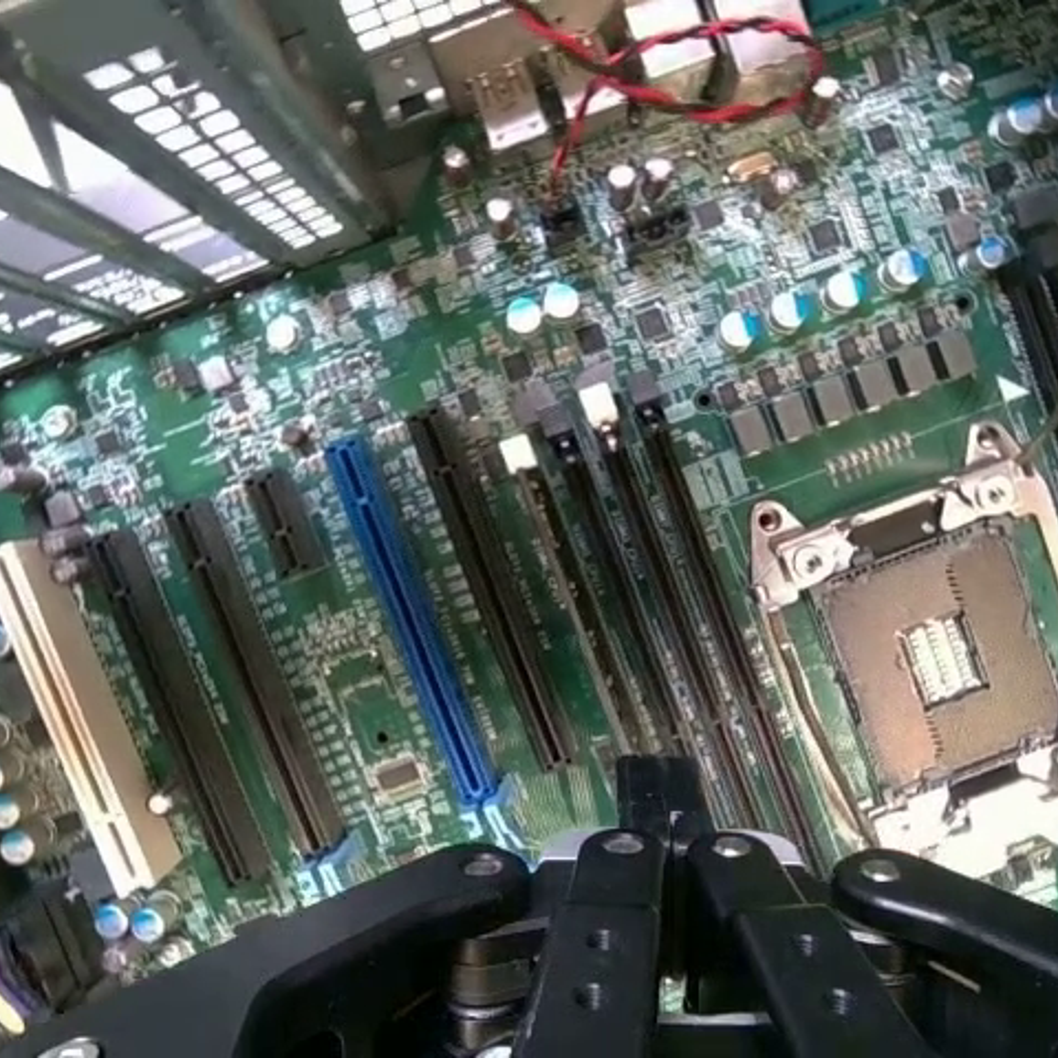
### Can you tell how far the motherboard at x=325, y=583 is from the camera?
Somewhere near 21.2 centimetres.

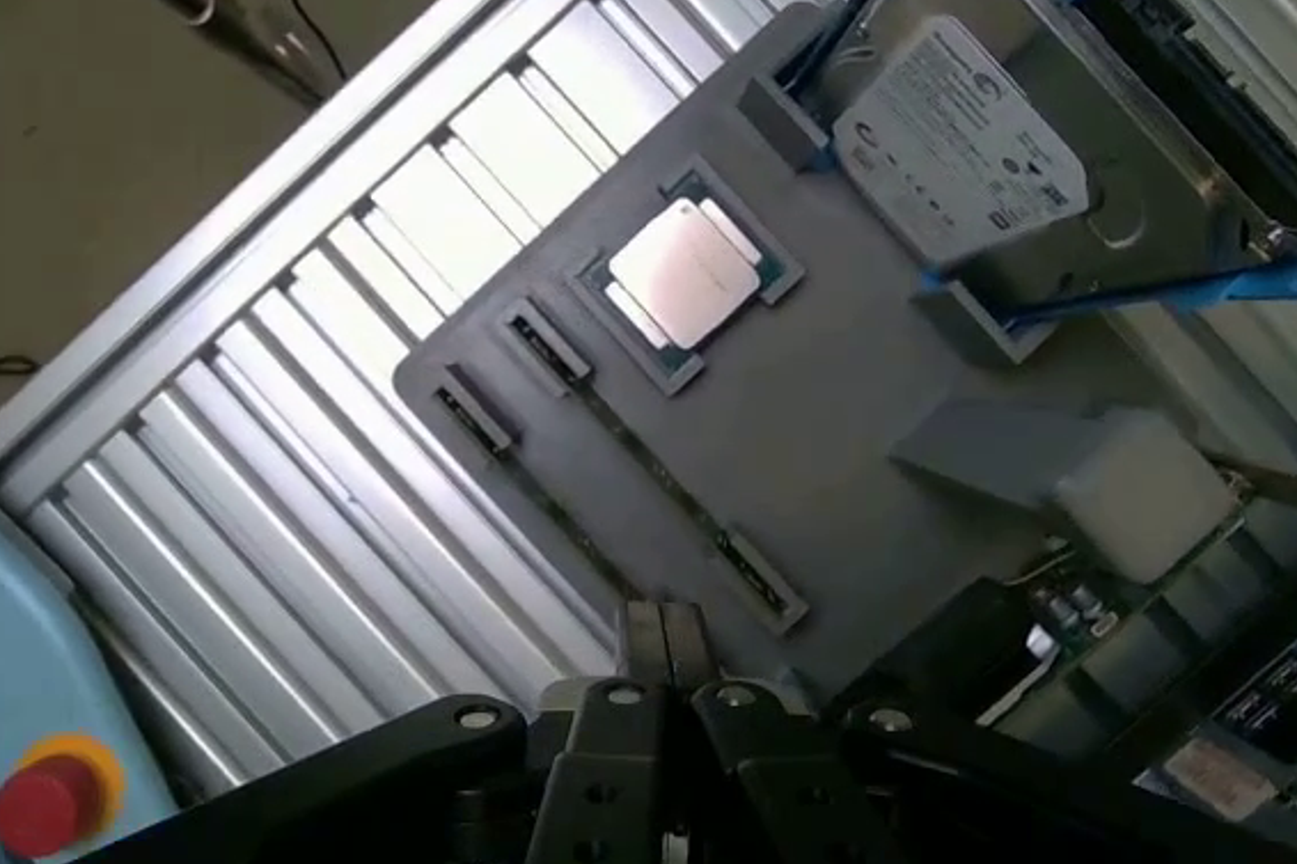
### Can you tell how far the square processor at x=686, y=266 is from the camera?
Somewhere near 31.2 centimetres.

